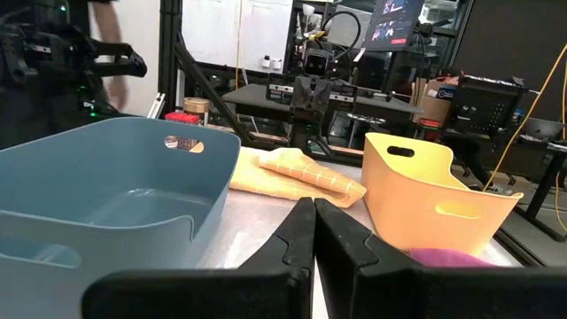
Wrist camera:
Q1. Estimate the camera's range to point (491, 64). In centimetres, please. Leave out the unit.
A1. 255.0

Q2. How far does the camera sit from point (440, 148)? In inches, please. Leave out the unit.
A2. 24.1

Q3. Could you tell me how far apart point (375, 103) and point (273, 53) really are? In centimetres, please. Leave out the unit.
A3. 268.1

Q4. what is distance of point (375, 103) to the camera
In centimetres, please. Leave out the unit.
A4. 113.3

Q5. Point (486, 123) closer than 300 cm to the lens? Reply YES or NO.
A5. YES

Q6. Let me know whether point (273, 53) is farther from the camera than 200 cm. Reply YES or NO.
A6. YES

